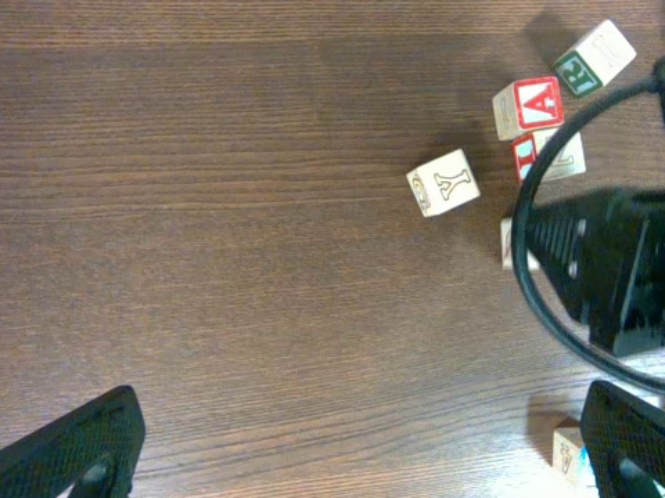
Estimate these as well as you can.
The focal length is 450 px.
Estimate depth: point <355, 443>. 29.2 cm
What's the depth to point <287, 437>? 29.0 cm
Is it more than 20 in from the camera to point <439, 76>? no
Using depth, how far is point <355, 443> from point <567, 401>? 14.9 cm
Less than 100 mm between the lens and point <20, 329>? no
